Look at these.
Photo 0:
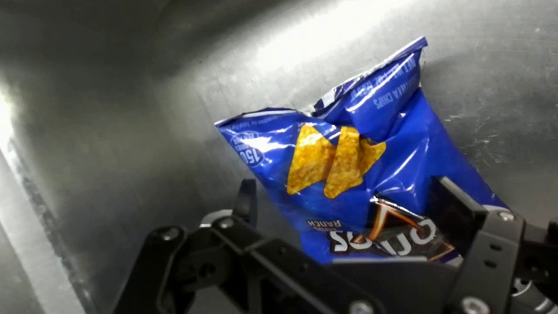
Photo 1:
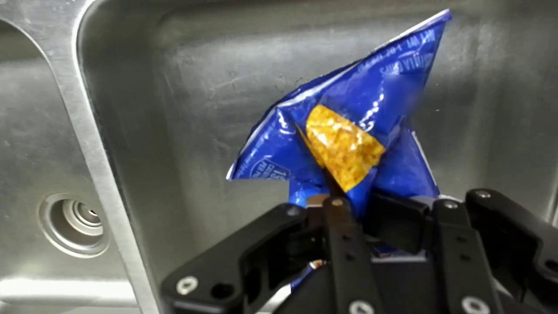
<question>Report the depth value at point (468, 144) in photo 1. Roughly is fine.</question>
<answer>34 cm.</answer>
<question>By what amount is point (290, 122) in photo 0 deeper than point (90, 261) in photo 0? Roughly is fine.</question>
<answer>4 cm.</answer>
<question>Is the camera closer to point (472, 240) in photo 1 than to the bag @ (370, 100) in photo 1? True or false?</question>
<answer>True.</answer>
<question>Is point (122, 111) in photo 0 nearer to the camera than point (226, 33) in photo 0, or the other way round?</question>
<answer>Point (122, 111) in photo 0.</answer>
